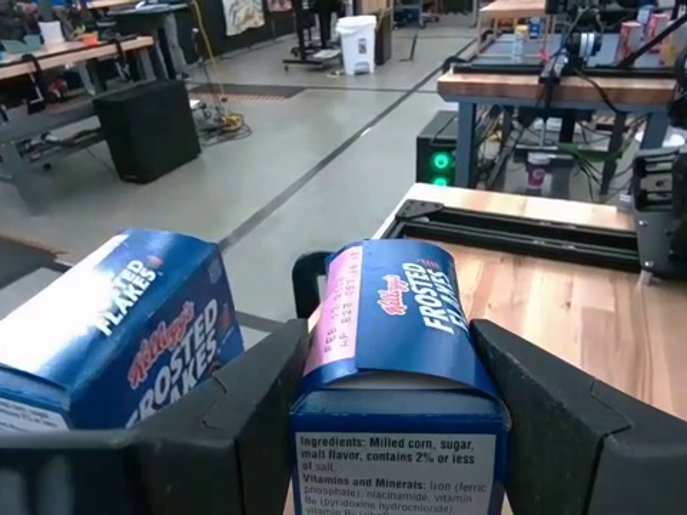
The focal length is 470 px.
How much distance separates the camera from the blue cereal box near x=392, y=336? Give it in m. Roughly is fine. Digits only.
0.1
what depth is pixel x=291, y=56 at
Give it in m. Roughly is fine. Digits only.
6.4
Which is at less depth: pixel x=318, y=462 or pixel x=265, y=138?
pixel x=318, y=462
In three-dimensional space, how far apart are pixel x=92, y=150 and pixel x=265, y=138? Give it in m. Roughly is fine. Digits only.
1.5
distance from pixel x=361, y=205 to the blue cereal box near x=392, y=336? Give it in m. Roughly is fine. Digits only.
2.7
i need the depth for pixel x=92, y=150
Give it in m. Roughly is fine. Digits only.
4.0
Depth reading at pixel x=361, y=205? Give it in m. Roughly is fine. Digits only.
2.8
